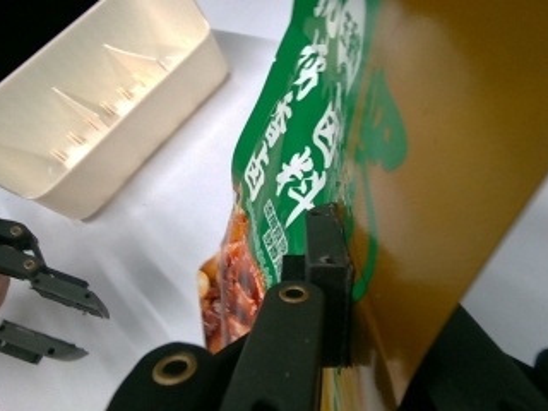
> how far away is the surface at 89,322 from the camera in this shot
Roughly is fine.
~284 mm
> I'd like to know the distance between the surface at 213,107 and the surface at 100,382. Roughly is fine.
~253 mm
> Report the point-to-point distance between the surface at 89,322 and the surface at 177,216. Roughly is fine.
~100 mm
